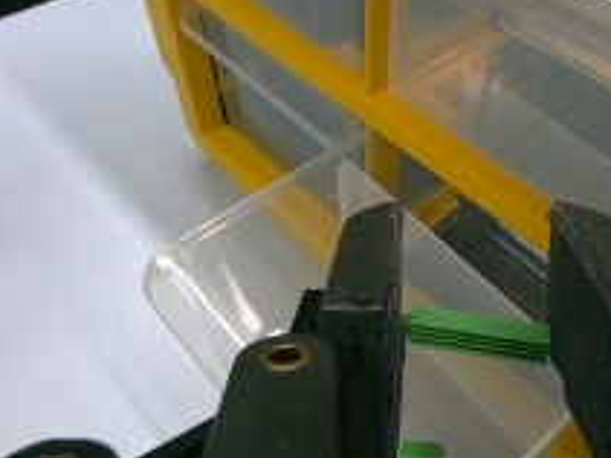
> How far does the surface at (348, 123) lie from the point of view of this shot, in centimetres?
around 23.1 centimetres
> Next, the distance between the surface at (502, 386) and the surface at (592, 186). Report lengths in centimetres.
around 11.8 centimetres
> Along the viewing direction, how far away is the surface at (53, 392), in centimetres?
around 29.2 centimetres
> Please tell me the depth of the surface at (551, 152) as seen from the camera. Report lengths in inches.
around 6.7 inches
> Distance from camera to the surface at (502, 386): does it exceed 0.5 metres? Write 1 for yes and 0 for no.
0
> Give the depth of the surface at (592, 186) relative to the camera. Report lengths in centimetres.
around 16.4 centimetres
